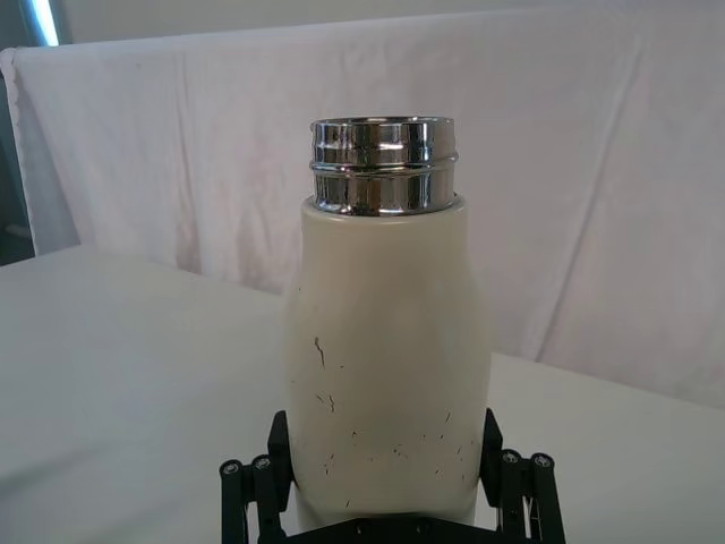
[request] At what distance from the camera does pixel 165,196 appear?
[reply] 27.4 in
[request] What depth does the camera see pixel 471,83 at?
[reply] 16.6 in
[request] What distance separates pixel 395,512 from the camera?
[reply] 5.5 in
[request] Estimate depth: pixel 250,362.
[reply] 16.6 in
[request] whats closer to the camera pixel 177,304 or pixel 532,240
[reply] pixel 532,240
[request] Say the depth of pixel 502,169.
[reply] 17.0 in
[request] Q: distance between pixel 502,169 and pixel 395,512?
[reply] 14.4 in
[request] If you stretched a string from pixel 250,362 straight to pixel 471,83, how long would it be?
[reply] 13.3 in
